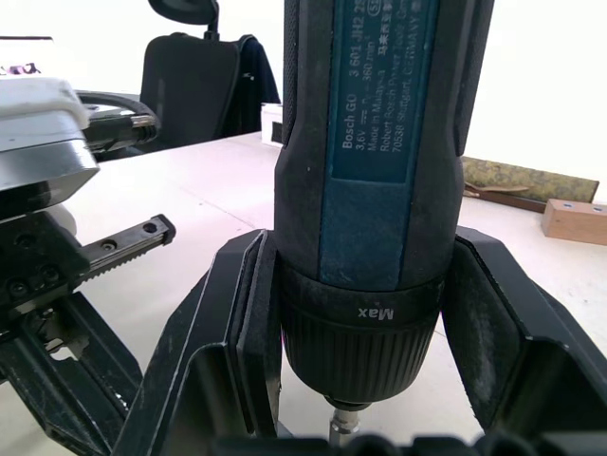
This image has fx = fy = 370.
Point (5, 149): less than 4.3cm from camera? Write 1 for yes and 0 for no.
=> 0
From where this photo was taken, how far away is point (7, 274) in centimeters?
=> Maybe 11.0cm.
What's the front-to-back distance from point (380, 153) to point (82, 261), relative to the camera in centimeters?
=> Close to 6.3cm.
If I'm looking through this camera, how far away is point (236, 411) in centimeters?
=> 6.3cm, roughly.
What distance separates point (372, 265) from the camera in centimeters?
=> That's 6.9cm.
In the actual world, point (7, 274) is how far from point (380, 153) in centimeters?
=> Best guess: 11.6cm.
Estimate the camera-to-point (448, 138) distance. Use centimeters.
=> About 6.4cm.
